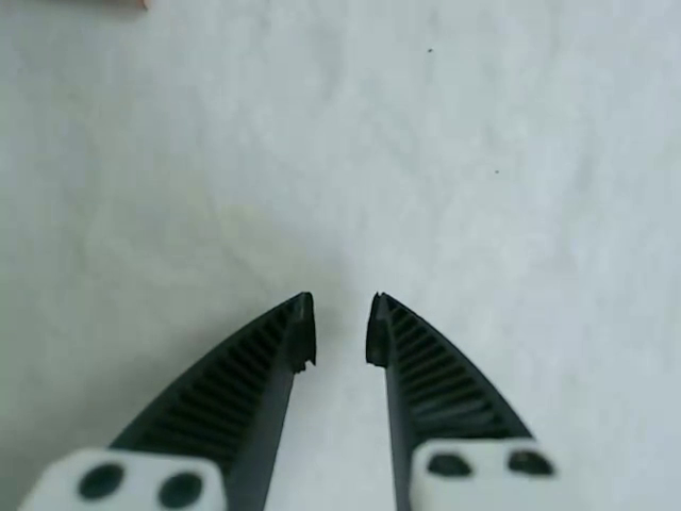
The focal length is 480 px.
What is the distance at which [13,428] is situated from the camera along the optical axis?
0.128 metres

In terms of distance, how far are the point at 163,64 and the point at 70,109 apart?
0.092ft

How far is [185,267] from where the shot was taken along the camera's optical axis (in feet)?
0.450

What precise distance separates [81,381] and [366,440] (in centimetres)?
8.2

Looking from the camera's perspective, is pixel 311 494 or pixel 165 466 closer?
pixel 165 466

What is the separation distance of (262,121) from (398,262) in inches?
2.28

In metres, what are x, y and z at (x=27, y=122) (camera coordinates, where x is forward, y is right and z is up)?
(0.128, -0.086, 0.035)

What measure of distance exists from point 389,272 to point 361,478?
0.062m

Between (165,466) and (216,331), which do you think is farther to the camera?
(216,331)

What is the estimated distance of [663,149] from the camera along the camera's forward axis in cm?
15.4

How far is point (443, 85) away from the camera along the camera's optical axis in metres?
0.147

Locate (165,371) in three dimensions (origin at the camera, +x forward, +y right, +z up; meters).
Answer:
(0.136, -0.053, -0.032)

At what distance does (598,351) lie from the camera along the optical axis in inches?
5.98

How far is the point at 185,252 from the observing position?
13.7 centimetres

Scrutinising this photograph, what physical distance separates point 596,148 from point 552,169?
0.60 inches

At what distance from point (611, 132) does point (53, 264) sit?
168mm

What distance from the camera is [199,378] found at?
0.098 m

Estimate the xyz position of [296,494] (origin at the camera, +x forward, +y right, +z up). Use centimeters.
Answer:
(14.2, -1.6, -7.0)

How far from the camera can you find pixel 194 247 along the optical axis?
0.451ft

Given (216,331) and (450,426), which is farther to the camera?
(216,331)

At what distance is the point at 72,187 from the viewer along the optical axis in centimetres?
13.3
